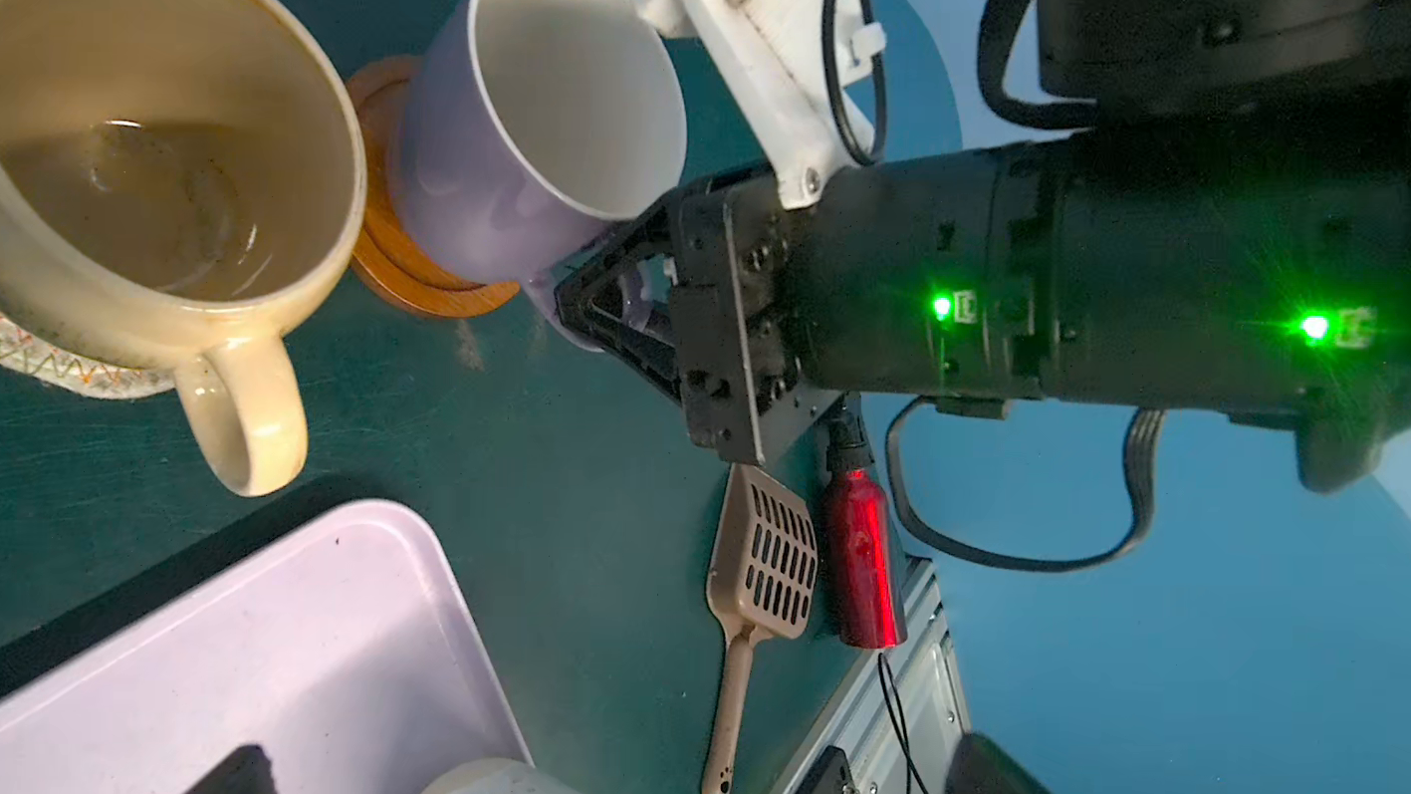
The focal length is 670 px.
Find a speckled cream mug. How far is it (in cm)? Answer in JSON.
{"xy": [134, 144], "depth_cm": 22.5}
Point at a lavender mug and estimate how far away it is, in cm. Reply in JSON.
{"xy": [539, 186], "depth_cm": 21.2}
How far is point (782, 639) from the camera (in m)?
0.47
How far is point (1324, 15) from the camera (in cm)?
10.1
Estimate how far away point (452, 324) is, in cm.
31.0
